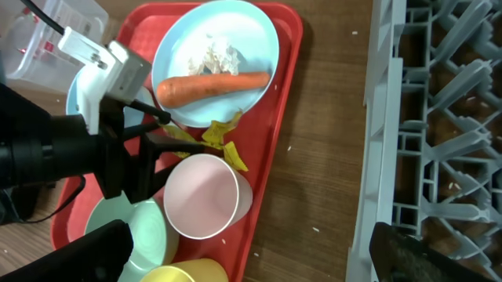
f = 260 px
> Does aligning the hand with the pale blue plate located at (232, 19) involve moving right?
no
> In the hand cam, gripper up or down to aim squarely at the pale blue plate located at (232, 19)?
Head up to aim at the pale blue plate located at (232, 19).
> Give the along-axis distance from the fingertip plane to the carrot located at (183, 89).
24.6 cm more.
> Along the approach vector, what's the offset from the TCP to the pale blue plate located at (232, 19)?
Still 32.3 cm.
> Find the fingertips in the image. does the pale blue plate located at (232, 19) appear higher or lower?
The pale blue plate located at (232, 19) is higher in the image.
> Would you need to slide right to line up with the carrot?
no
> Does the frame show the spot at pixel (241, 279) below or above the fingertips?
The spot at pixel (241, 279) appears below the fingertips in the frame.
